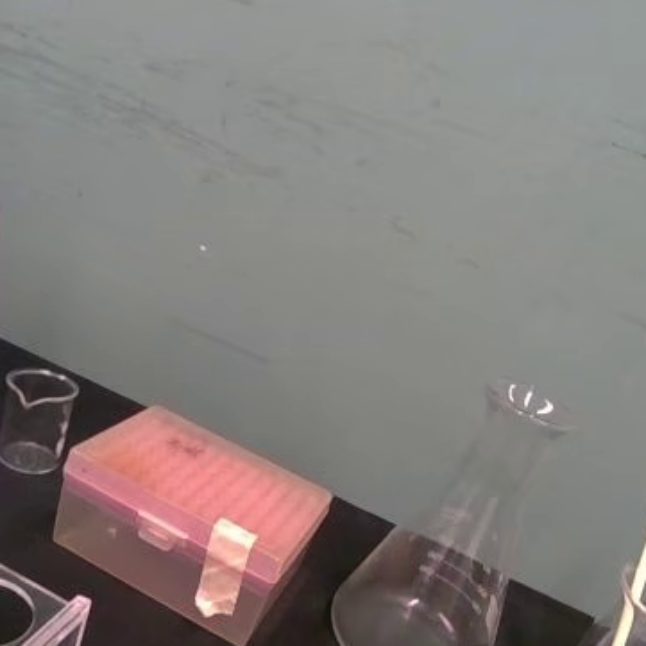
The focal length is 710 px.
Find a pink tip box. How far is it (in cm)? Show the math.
Location: (183, 514)
Edge pixels: (70, 451), (291, 573)
Apparent size = √((291 − 70)² + (573 − 451)²) = 252 px
Physical size ≈ 11.9 cm
Distance = focal length × physical size / apparent size = 710 × 11.9 / 252 = 33.5 cm
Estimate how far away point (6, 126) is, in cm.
78.1
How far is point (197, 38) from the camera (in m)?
0.683
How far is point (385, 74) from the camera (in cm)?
63.7
